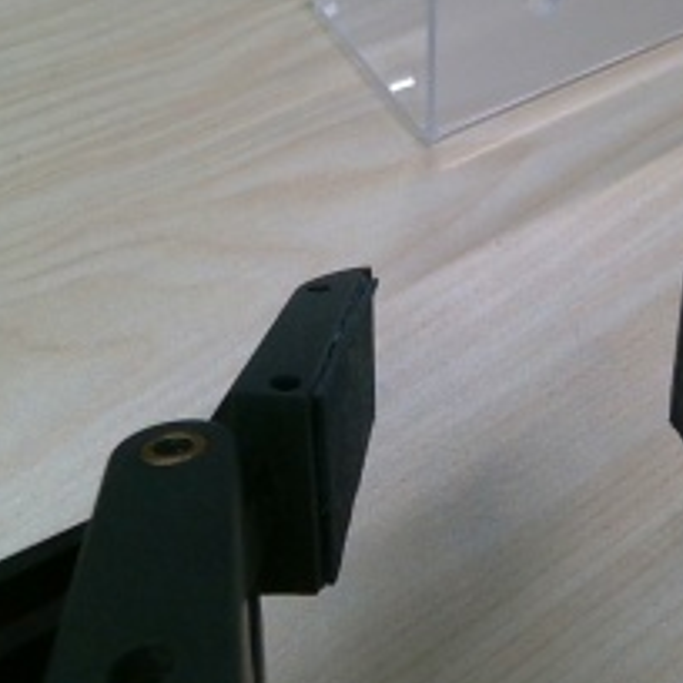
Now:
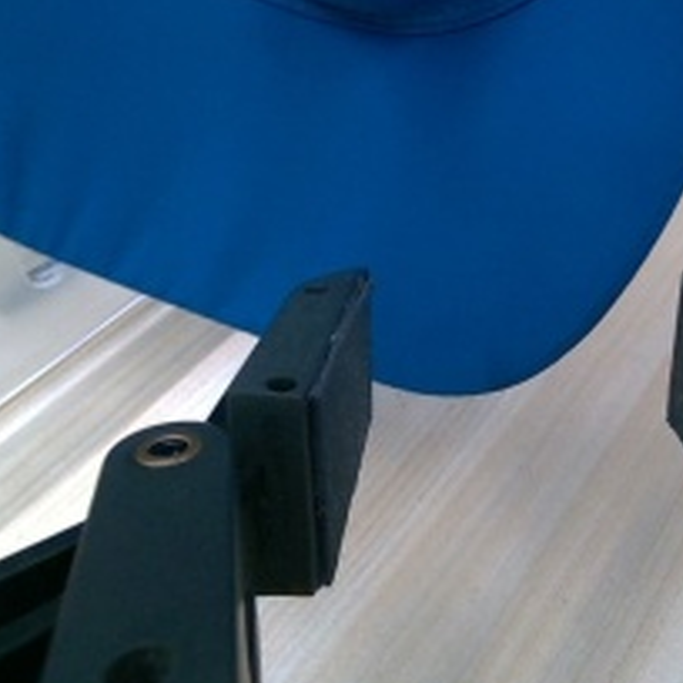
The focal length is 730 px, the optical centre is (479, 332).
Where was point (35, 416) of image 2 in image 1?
out of view
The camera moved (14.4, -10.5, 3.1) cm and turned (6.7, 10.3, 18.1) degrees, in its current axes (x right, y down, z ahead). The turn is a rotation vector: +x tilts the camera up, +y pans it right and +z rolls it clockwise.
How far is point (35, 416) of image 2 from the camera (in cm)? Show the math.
In image 1: out of view, so can't triangulate
Estimated depth ≈ 19.8 cm
